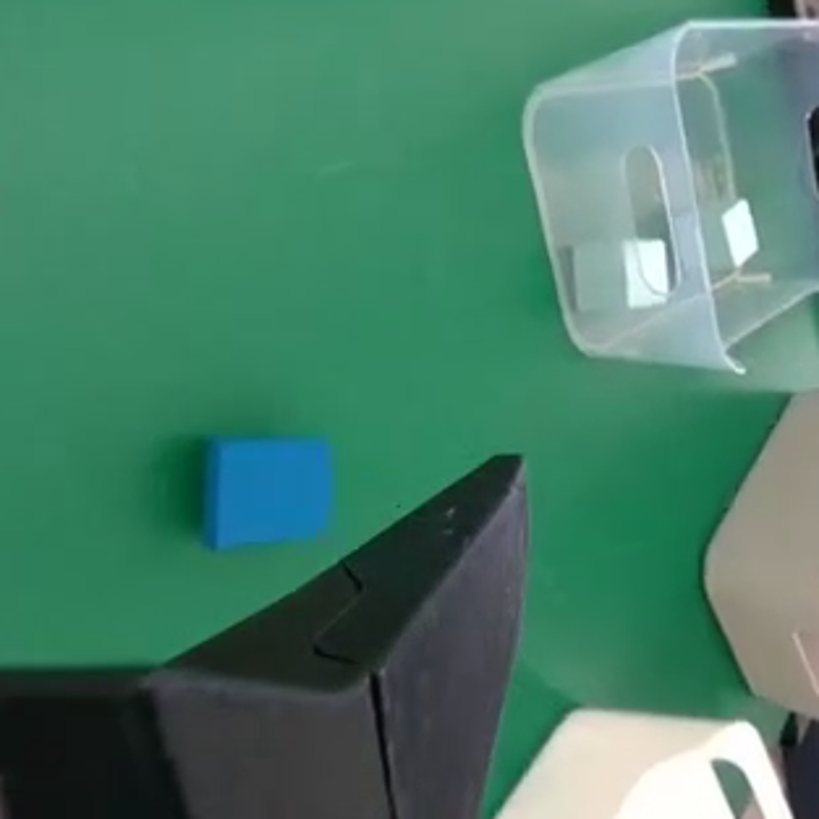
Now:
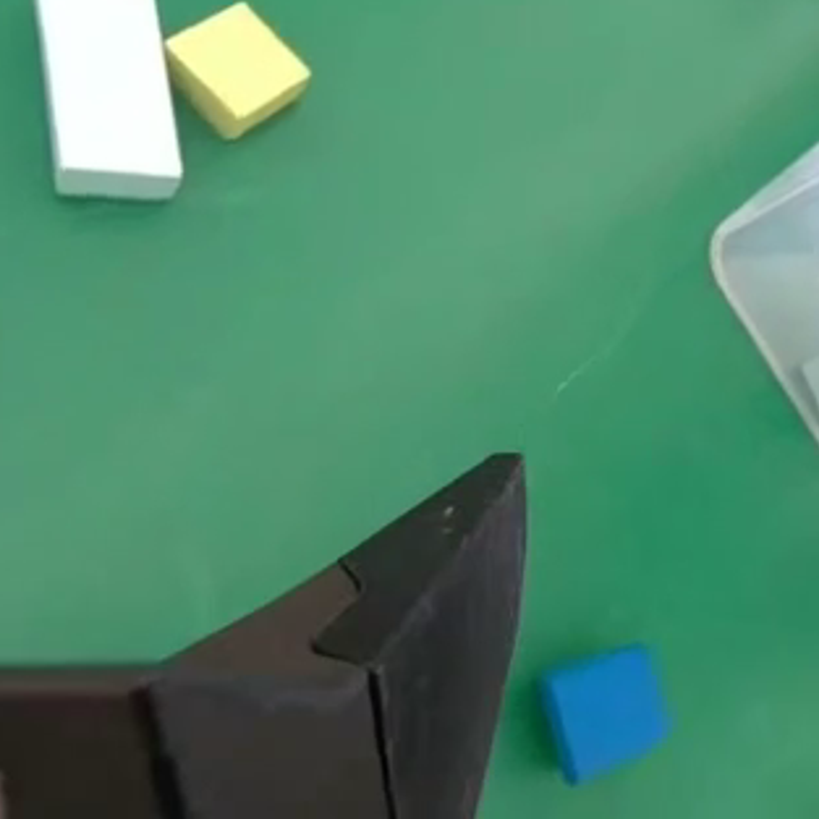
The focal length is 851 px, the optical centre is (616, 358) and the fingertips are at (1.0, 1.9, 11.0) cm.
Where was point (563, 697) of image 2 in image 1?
[227, 464]
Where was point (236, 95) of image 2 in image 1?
out of view
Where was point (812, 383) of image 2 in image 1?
[577, 266]
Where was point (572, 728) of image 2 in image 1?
[226, 494]
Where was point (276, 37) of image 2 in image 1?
out of view
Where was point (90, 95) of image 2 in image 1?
out of view
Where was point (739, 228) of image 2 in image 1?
[561, 95]
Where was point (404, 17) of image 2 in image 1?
out of view
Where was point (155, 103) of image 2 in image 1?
out of view
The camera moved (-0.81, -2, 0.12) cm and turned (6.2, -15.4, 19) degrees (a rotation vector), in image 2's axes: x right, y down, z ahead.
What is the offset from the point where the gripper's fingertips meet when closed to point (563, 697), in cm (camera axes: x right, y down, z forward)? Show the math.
Same point in image 1: (227, 464)
Lens distortion: small
Without the rotation = (227, 464) rotated by (-6.2, 15.4, -19) degrees = (535, 626)
Shift in y = 626 − 697 = -71 px
Pixels from centre = 626 − 358 = 268 px
Depth = (focal length × move down − pixels from centre × move ahead) / shift = (851 × (-2) − 268 × 0.12) / (-71) = (-1702 − 32.16) / (-71) = -1734.16 / (-71) = 24.4 cm
Right of the camera = (x − centre x) × depth / focal length = (563 − 616) × 24.4 / 851 = -1.5 cm
Down from the camera = (y − centre y) × depth / focal length = (697 − 358) × 24.4 / 851 = 9.7 cm
Offset = (right, down, depth) − fingertips = (-1.5, 9.7, 24.4) − (1.0, 1.9, 11.0) = (-2.5, 7.8, 13.4) cm
If I closed now, would that point be between the fingertips? no
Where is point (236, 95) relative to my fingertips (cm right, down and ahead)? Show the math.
Same point in image 1: out of view, so can't triangulate
Estimated depth ≈ 24.6 cm
Right of the camera ≈ -11.1 cm
Down from the camera ≈ -7.7 cm
Offset = (right, down, depth) − fingertips = (-11.1, -7.7, 24.6) − (1.0, 1.9, 11.0) = (-12.1, -9.6, 13.6) cm
If I closed now, would that point be between the fingertips? no
